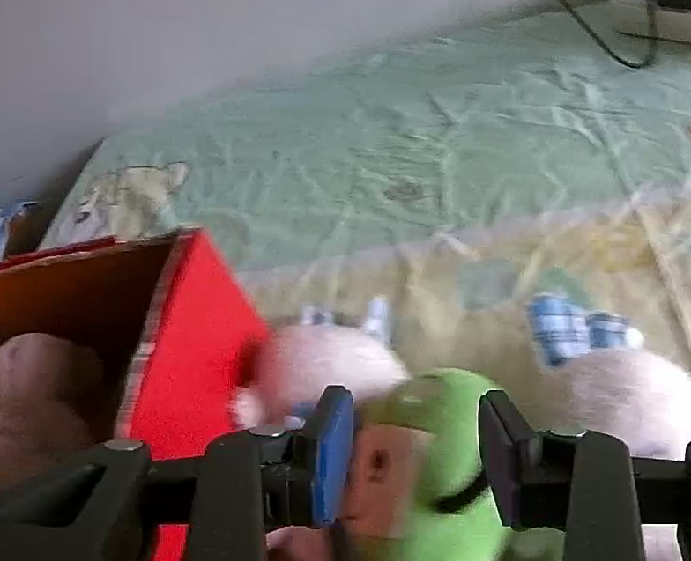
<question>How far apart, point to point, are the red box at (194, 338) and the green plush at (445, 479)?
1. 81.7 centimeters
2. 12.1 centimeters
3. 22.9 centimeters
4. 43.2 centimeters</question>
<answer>2</answer>
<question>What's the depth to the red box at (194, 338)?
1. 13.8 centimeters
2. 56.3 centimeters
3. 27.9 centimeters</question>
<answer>3</answer>
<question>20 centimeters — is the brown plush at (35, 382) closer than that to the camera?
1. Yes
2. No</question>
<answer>2</answer>
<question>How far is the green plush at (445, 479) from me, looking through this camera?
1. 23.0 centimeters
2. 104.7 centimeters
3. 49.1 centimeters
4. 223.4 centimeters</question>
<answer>1</answer>
